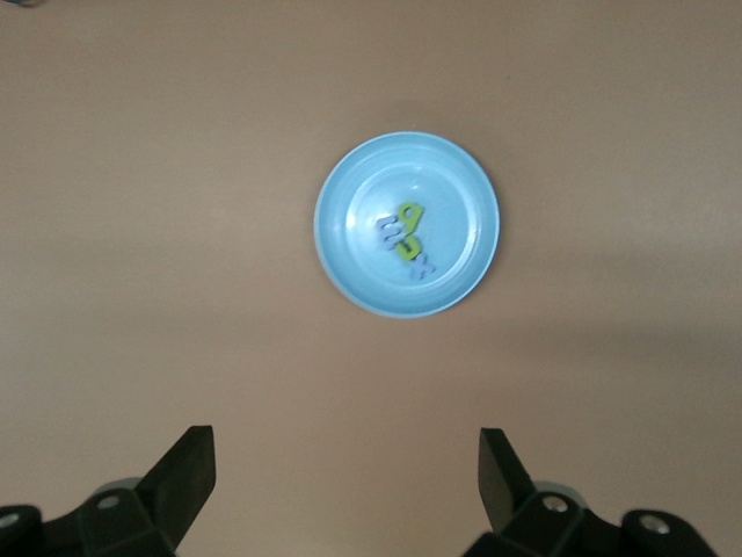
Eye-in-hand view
> Give the sideways, vertical and forward/back distances from the fingertips to the blue plate seen at (x=408, y=214). [centimeters] No need to be exact. Spell it out.
Right by five centimetres, up by eleven centimetres and forward by thirty-five centimetres
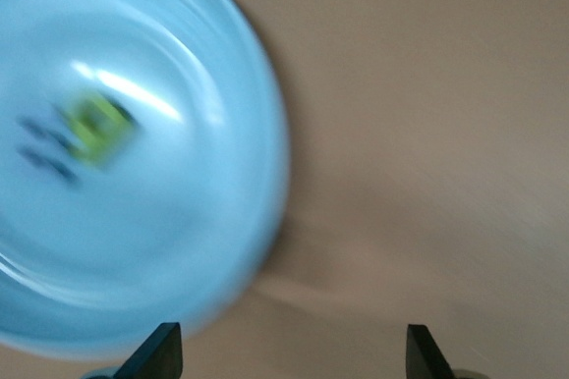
> Give the sideways, vertical and forward/back distances from the fingertips to the blue plate seen at (x=139, y=239). [centimeters] No need to be exact. Spell it out.
Left by eight centimetres, up by four centimetres and forward by three centimetres
